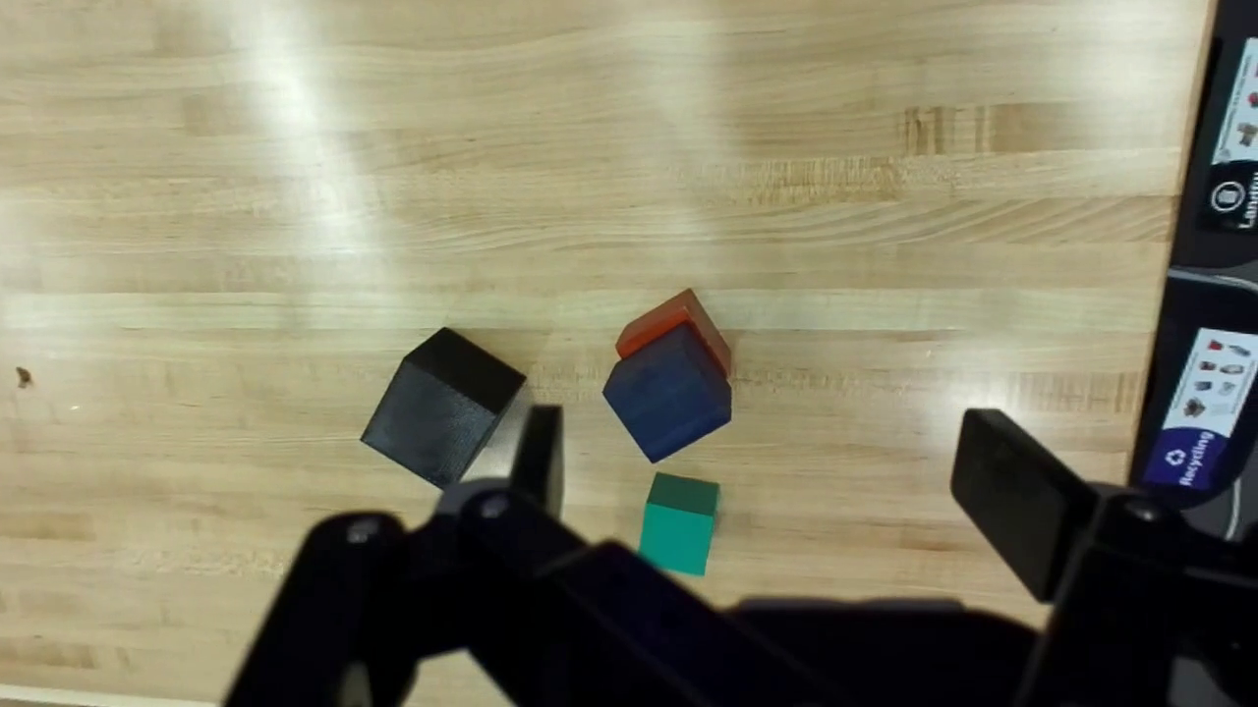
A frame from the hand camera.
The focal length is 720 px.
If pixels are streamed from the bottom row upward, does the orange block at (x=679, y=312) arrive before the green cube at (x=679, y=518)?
No

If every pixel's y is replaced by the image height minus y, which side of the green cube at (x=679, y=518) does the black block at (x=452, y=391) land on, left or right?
Left

